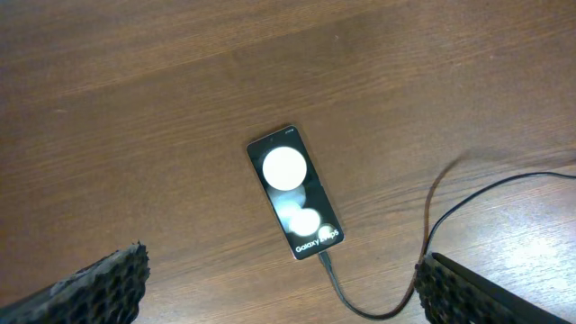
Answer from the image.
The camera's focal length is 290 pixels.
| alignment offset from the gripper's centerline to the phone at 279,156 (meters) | 0.012 to the left, 0.087 down |
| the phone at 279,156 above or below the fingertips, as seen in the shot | above |
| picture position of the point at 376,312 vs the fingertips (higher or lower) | lower |
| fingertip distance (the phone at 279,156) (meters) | 0.286 |
